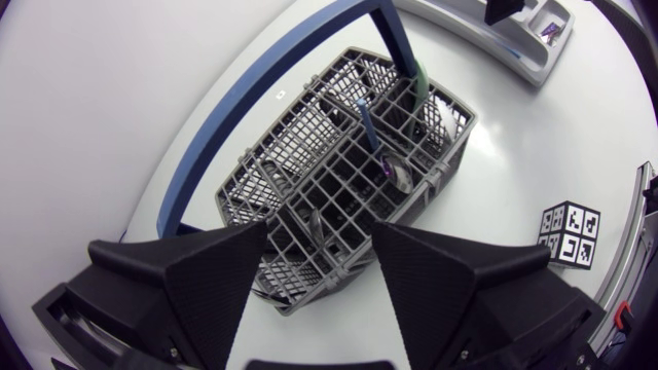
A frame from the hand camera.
From the green-handled utensil near x=421, y=84 to the point at x=198, y=11 it is 56.0 centimeters.
The blue-handled utensil near x=366, y=125 appears at a camera distance of 13.1 centimeters.
The camera sees the point at x=487, y=237 at a depth of 20.1 centimeters.
The z-distance from the camera to the green-handled utensil near x=421, y=84 is 15.5 centimeters.
The point at x=312, y=255 is at a depth of 16.4 centimeters.
Looking through the camera, the point at x=198, y=11 is about 42.2 centimeters away.
